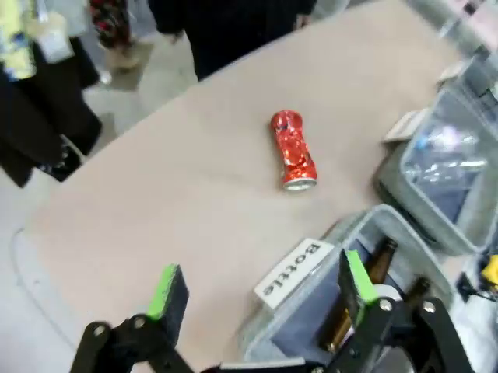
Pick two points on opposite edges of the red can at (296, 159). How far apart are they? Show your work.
Physical size ≈ 12.7 cm
Endpoints: (286, 110), (302, 189)
Apparent size = √((302 − 286)² + (189 − 110)²) = 81 px
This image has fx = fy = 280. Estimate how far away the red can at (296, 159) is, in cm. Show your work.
Depth = focal length × physical size / apparent size = 280 × 12.7 / 81 = 43.9 cm
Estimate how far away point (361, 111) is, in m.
0.51
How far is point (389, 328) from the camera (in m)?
0.09
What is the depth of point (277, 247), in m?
0.41
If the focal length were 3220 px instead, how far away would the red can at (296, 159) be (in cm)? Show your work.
Depth = focal length × physical size / apparent size = 3220 × 12.7 / 81 = 504.9 cm
